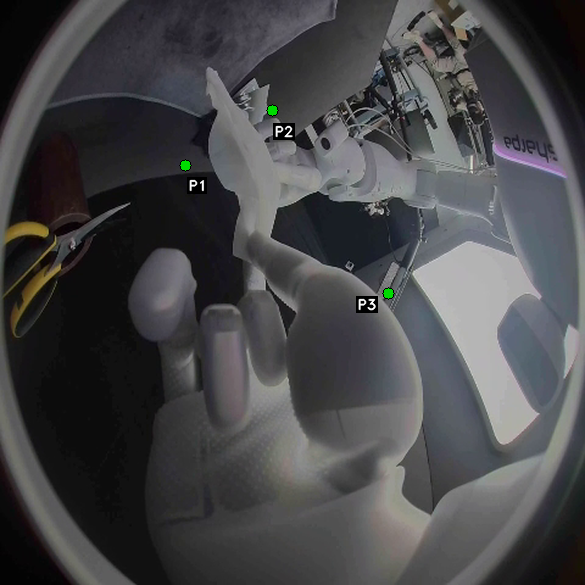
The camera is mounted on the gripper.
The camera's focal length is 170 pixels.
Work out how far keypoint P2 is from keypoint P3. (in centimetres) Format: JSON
{"value_cm": 72.4}
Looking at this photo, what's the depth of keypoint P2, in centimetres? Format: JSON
{"value_cm": 34.1}
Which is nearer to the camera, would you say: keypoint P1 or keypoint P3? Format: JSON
{"value": "keypoint P1"}
